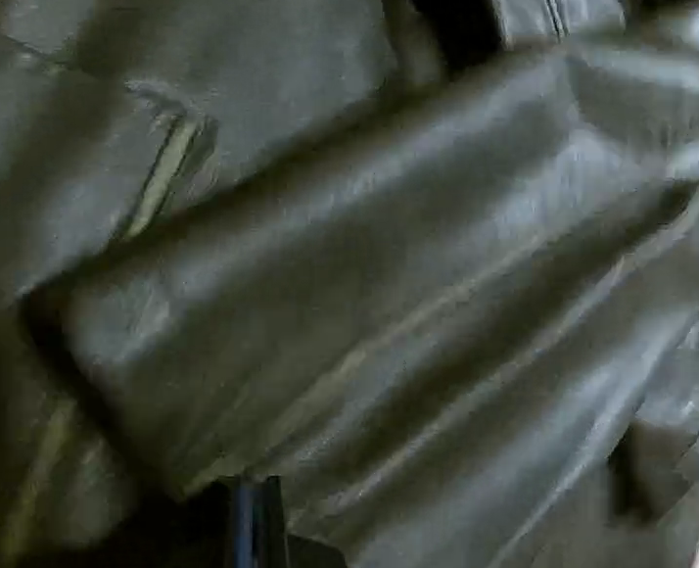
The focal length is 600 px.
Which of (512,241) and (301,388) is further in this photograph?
(512,241)

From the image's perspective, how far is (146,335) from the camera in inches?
4.80

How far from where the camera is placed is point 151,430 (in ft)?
0.397

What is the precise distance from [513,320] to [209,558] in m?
0.130

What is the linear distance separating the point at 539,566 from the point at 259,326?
0.167 meters

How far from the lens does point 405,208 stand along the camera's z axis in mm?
164

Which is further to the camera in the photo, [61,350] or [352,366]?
[352,366]

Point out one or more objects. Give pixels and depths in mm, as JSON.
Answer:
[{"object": "jacket", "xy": [53, 128], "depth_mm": 123}, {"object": "folded sleeve", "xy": [397, 324], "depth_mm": 160}]

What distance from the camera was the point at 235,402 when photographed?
132mm

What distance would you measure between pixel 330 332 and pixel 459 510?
71 mm

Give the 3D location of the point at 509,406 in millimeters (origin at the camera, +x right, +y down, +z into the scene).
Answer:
(51, 37, 183)

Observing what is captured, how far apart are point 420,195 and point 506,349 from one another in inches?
2.18

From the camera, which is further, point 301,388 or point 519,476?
point 519,476

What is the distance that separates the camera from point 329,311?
0.148 meters

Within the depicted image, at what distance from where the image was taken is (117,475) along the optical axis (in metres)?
0.121

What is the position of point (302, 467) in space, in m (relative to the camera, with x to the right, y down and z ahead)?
(-0.011, 0.045, 0.142)

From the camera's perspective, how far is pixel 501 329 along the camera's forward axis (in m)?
0.186

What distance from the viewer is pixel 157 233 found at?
0.430ft
